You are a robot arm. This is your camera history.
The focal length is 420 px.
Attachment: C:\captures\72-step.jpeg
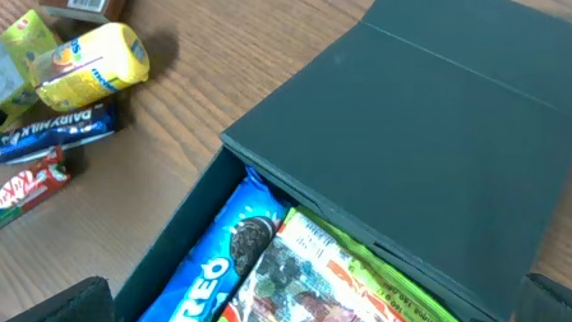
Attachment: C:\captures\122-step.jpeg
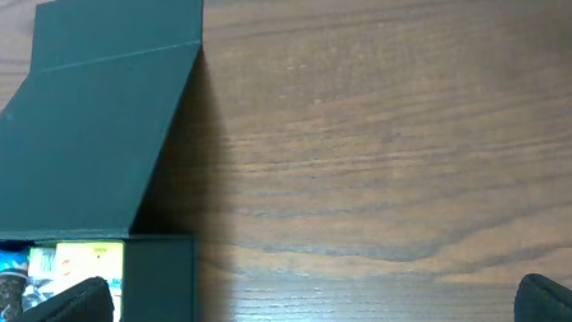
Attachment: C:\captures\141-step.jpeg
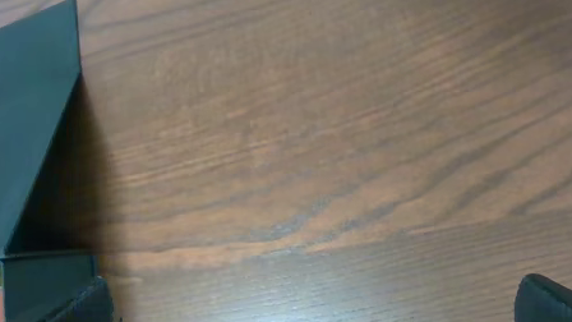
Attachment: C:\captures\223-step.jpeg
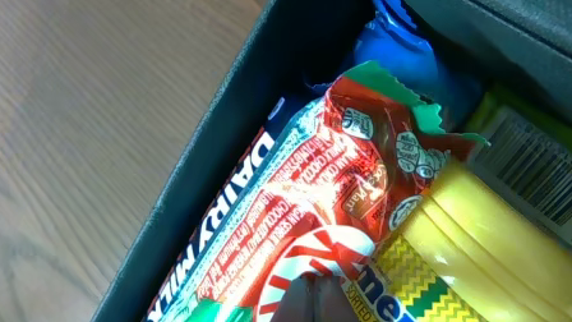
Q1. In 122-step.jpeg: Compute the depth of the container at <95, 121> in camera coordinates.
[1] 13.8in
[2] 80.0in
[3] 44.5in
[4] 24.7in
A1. 1

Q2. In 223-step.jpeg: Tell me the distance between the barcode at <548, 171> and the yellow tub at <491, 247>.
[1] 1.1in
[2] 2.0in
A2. 2

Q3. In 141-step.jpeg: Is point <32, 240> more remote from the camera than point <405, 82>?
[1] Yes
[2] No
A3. 1

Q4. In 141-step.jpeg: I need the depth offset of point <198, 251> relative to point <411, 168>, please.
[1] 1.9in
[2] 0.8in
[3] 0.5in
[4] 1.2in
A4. 1

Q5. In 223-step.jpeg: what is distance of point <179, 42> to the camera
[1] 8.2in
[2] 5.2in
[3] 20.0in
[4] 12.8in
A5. 1

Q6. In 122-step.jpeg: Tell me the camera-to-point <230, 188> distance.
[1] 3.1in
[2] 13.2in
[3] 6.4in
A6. 2

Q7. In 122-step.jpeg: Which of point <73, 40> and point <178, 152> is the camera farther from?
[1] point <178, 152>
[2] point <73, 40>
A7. 2

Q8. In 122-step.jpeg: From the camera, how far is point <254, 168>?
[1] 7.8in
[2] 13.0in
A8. 2

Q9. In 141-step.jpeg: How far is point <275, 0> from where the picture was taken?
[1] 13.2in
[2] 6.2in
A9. 1

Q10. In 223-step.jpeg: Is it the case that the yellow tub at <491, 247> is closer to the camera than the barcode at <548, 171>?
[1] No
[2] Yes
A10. 2

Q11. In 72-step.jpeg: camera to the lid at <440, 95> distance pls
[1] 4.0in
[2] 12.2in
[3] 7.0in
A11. 2

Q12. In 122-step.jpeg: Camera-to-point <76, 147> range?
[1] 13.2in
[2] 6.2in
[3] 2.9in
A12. 1

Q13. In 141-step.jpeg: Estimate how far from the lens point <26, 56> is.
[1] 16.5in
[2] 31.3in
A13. 1

